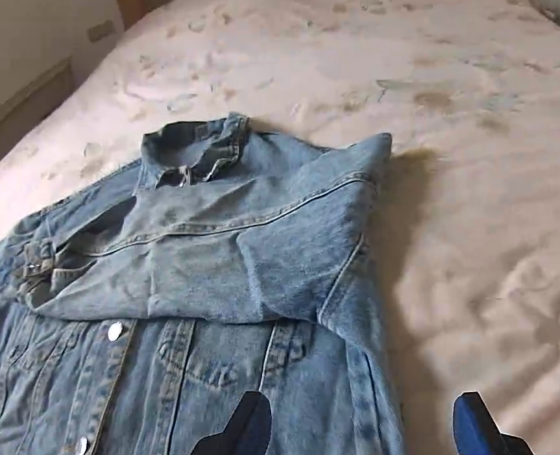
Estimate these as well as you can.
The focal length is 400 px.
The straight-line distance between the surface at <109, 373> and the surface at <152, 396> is 2.1 in.
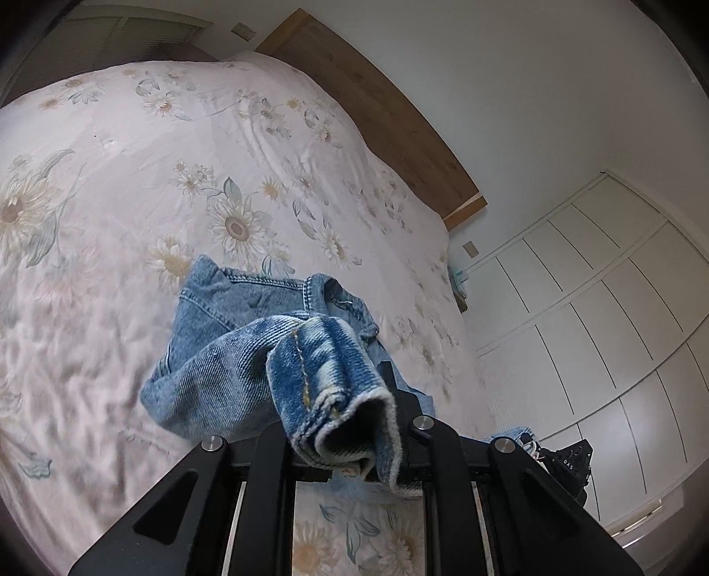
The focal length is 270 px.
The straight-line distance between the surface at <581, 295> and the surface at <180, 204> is 83.0 in.
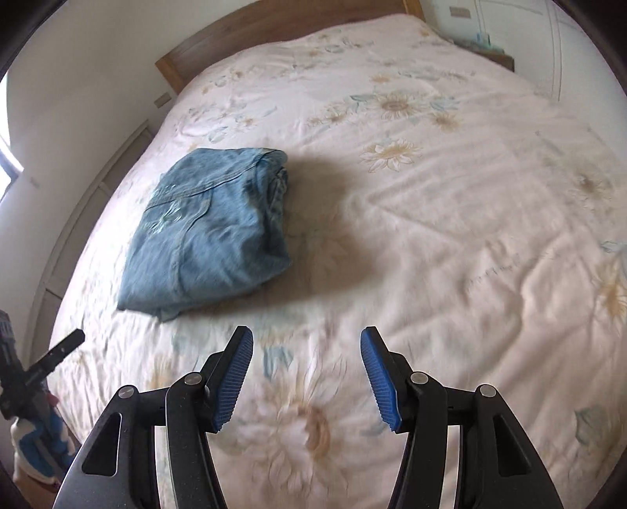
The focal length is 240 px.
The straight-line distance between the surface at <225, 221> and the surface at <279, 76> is 35.8 in.
